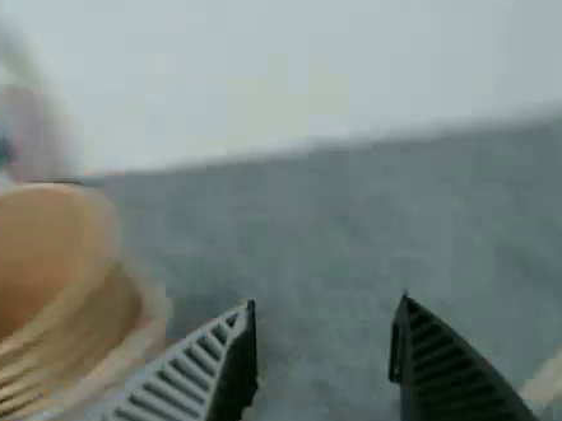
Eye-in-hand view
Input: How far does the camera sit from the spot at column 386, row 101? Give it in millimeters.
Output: roughly 520 millimeters
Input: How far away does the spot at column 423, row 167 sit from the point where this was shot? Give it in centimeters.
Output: roughly 51.1 centimeters
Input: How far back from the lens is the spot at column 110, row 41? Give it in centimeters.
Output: roughly 46.1 centimeters
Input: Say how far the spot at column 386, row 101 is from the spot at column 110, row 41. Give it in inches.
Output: roughly 9.4 inches
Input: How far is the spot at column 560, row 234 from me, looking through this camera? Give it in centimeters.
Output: roughly 42.5 centimeters
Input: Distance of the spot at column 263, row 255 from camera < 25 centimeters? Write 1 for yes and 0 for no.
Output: 0
